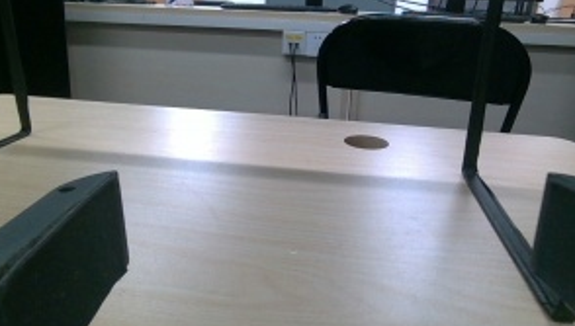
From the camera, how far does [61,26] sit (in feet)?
4.433

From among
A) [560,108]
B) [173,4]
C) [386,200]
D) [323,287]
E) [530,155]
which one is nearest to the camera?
[323,287]

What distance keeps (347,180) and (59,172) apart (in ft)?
0.828

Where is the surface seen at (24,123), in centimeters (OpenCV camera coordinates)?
(-28.5, -4.2, 45.7)

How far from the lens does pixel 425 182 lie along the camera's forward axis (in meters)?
0.376

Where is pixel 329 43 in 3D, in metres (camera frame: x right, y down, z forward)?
(0.090, -0.255, 0.905)

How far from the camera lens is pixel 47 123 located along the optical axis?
50.5cm

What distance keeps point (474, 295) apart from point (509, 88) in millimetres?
752

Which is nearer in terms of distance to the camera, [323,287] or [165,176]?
[323,287]

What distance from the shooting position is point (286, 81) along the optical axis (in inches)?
62.48

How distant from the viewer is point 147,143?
1.483 ft

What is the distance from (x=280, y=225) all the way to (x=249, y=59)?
1363 mm

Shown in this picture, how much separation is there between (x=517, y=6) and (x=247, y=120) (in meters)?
1.620

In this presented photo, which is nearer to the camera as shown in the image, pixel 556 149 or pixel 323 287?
pixel 323 287

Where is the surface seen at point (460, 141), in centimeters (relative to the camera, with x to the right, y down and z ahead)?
(20.2, -2.5, 49.5)

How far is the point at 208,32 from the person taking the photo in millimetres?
1571

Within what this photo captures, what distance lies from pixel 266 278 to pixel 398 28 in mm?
715

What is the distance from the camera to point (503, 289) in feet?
0.779

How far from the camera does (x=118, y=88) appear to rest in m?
1.706

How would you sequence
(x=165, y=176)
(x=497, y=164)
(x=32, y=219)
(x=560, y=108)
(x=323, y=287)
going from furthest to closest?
(x=560, y=108) > (x=497, y=164) > (x=165, y=176) > (x=323, y=287) > (x=32, y=219)

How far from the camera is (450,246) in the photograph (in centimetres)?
27.9

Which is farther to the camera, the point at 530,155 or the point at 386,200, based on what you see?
the point at 530,155

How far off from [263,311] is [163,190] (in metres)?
0.165
